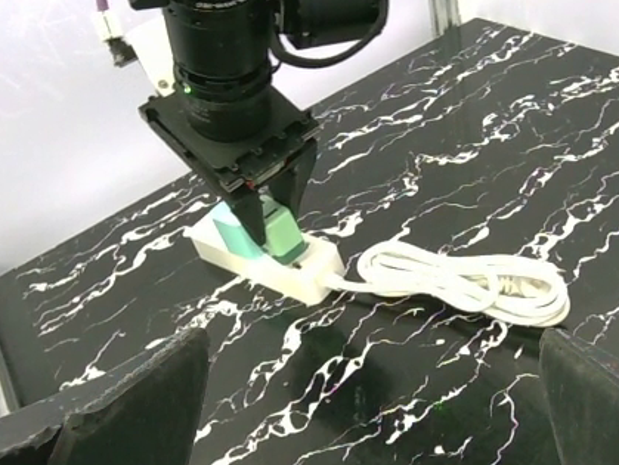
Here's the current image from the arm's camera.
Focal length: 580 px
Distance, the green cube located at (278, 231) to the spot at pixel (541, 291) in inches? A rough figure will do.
8
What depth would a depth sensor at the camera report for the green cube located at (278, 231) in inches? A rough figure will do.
18
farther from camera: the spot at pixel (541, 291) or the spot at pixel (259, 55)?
spot at pixel (541, 291)
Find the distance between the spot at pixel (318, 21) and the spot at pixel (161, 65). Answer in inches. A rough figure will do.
6
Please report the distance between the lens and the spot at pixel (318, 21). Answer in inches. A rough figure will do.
13
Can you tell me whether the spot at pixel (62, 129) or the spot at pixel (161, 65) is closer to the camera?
spot at pixel (161, 65)
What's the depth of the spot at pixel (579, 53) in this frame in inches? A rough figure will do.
28
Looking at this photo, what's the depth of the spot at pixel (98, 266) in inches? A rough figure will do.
25
